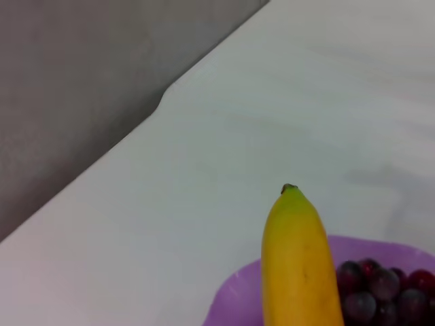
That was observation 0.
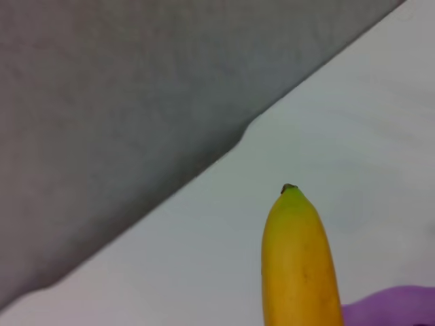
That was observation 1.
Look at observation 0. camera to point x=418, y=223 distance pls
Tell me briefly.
Looks like 34.9 centimeters.

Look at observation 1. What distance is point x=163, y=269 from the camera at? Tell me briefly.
It's about 48.2 centimeters away.

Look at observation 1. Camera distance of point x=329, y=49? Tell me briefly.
Approximately 68.3 centimeters.

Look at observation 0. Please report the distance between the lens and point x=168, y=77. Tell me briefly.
Maybe 62.1 centimeters.

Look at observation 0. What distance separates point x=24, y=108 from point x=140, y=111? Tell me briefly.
The distance is about 16.5 centimeters.

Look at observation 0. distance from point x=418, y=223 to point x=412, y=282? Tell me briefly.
approx 9.2 centimeters

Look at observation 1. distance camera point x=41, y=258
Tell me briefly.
Approximately 53.3 centimeters.

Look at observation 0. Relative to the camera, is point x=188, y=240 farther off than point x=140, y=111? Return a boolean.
False

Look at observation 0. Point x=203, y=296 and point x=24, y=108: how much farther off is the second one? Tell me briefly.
Point x=24, y=108 is 11.7 centimeters farther back.

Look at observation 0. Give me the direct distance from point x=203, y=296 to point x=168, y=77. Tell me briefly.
It's about 35.8 centimeters.

